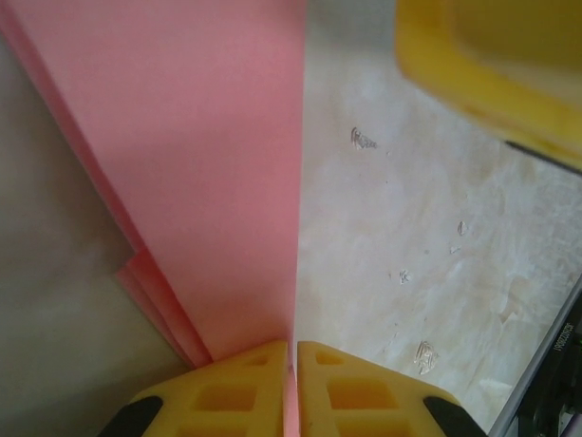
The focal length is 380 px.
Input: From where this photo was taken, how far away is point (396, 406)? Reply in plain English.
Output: Point (396, 406) lies at roughly 6.1cm from the camera.
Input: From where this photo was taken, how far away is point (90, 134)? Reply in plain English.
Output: Point (90, 134) lies at roughly 6.0cm from the camera.
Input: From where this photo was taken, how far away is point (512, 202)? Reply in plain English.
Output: Point (512, 202) lies at roughly 20.3cm from the camera.
